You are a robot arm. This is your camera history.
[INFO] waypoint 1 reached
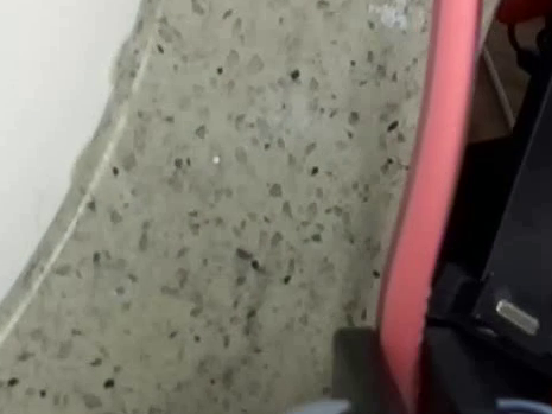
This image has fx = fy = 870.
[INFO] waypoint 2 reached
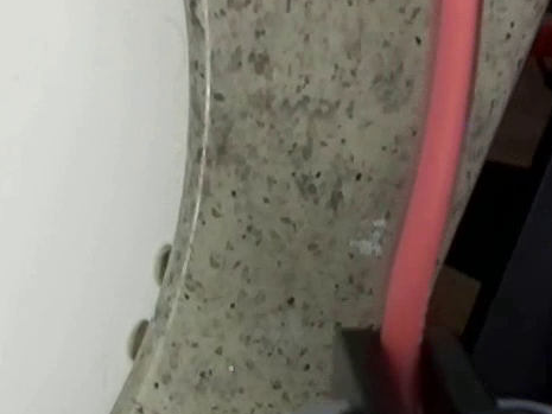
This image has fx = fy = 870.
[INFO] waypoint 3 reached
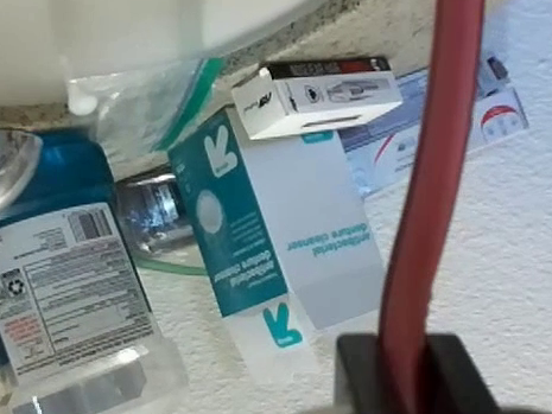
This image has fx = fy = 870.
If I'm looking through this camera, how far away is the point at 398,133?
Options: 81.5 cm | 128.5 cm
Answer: 81.5 cm
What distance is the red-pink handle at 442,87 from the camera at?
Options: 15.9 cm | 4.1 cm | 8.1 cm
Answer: 15.9 cm
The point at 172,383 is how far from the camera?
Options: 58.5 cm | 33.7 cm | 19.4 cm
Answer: 58.5 cm
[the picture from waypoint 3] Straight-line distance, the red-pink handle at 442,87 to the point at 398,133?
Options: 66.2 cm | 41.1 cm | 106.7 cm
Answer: 66.2 cm
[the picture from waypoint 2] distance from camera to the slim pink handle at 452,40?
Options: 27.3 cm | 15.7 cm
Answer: 15.7 cm
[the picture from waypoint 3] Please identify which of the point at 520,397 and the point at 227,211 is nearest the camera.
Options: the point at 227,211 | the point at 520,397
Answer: the point at 227,211
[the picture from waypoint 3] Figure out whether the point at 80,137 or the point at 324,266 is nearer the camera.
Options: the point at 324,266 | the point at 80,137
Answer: the point at 80,137
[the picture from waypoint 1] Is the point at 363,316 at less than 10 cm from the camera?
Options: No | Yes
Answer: No
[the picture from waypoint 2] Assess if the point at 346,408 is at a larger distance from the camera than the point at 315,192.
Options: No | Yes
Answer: No
